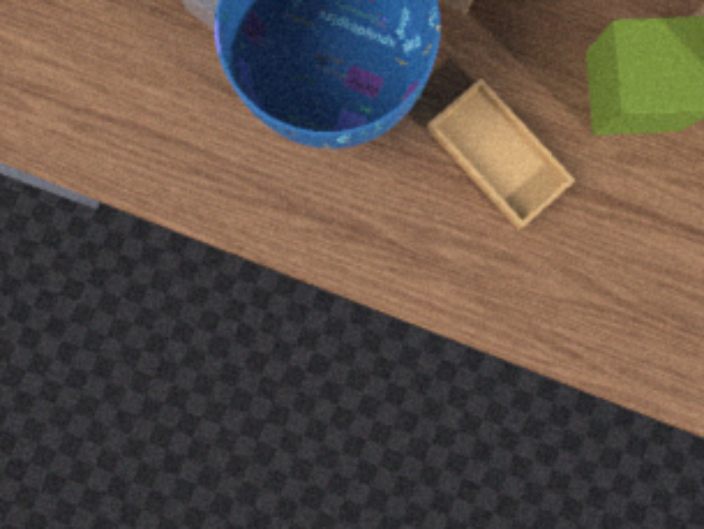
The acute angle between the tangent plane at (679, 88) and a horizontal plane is 0 deg.
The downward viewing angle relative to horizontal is 87 deg.
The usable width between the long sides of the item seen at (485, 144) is 3.6 centimetres.
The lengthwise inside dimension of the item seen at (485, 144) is 7.4 centimetres.
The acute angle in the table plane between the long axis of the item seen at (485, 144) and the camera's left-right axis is 49 deg.
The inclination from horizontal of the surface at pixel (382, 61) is 0 deg.
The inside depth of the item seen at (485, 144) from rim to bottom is 0.8 centimetres.
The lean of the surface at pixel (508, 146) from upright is 89 deg.
